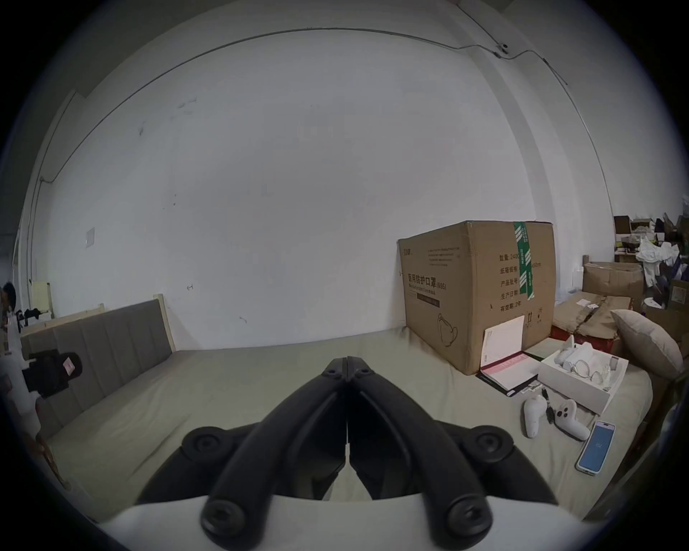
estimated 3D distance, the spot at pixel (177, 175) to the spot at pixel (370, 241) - 133.9 cm
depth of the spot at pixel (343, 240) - 107.8 cm
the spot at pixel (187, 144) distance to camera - 92.3 cm
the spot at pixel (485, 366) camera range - 53.1 cm
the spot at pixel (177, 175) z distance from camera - 93.5 cm
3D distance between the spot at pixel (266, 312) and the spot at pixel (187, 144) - 128.0 cm
